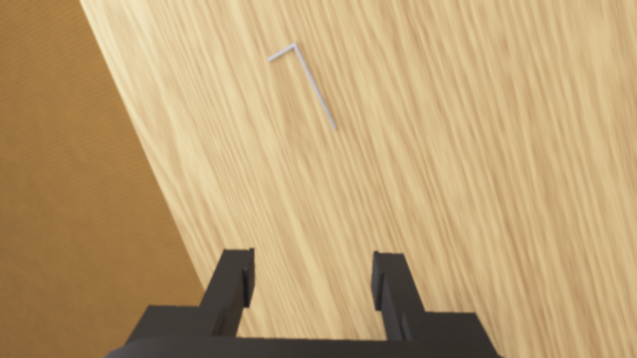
1. how far away is the hex key located at <310, 76> from the camera in this shot
It's roughly 39.4 cm from the lens.
2. does the spot at <350, 138> sit closer to the lens than the spot at <507, 36> does
Yes or no?
no
3. Of the spot at <181, 185> and the spot at <414, 246>, is the latter farther from the camera? Yes or no?
no
